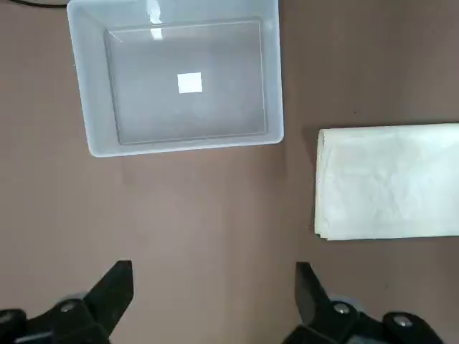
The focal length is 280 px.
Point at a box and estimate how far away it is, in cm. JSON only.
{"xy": [182, 145], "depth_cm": 48.5}
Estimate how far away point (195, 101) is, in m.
0.546
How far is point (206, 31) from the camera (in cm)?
52.4
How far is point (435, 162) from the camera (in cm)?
55.6
